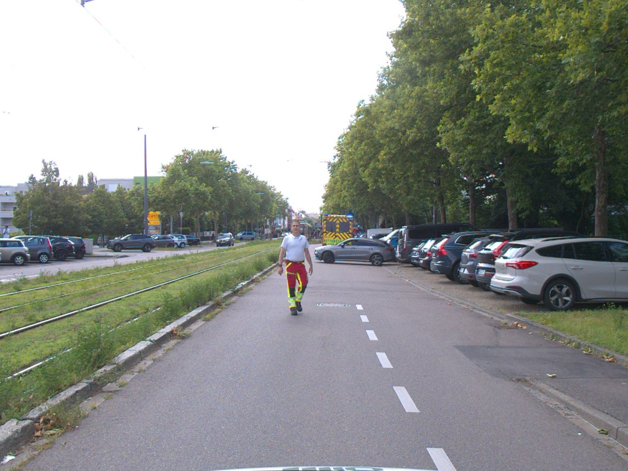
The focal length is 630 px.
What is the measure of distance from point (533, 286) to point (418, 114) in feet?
47.7

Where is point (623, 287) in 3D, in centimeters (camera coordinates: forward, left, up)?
(1334, -643, -102)

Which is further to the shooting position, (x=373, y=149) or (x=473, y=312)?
(x=373, y=149)

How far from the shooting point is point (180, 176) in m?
76.2

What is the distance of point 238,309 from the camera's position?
506 inches

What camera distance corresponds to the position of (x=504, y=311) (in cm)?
1310

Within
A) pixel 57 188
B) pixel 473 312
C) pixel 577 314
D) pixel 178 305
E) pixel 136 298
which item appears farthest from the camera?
pixel 57 188

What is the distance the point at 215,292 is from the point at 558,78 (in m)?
8.76

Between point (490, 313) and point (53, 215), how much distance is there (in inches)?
2014

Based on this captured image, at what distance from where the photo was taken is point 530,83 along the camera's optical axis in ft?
47.1

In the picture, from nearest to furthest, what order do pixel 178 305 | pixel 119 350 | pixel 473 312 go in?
pixel 119 350 → pixel 178 305 → pixel 473 312

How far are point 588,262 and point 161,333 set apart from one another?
9.10 metres

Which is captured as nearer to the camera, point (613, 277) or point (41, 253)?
point (613, 277)

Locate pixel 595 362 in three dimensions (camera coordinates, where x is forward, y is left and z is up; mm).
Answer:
(7991, -3505, -1506)

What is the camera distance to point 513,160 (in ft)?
103

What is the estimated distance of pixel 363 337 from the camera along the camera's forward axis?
9.71 m

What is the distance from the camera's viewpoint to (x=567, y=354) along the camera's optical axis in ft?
27.8

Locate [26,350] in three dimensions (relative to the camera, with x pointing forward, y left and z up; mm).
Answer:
(8274, 3793, -1448)

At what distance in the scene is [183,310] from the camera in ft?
36.9

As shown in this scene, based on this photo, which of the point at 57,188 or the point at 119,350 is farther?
the point at 57,188

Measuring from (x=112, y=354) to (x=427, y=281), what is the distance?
16.1 metres

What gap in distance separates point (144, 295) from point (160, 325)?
19.3ft

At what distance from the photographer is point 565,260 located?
1338 centimetres
